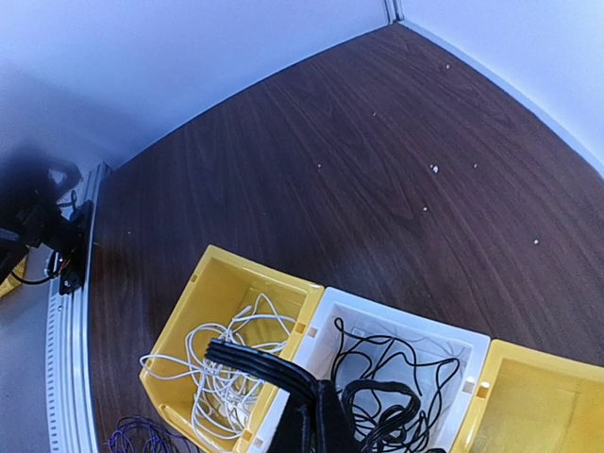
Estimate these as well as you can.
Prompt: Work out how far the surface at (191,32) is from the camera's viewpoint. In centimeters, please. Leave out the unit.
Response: 48.6

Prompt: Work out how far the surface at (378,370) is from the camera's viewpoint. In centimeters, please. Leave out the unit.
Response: 25.2

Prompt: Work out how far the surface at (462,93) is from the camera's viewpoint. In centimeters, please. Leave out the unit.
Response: 38.7

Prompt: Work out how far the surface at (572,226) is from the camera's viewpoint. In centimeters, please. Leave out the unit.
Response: 25.2

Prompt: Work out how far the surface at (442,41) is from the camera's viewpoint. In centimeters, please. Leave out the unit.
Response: 47.2

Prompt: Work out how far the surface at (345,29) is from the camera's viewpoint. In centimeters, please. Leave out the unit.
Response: 58.4

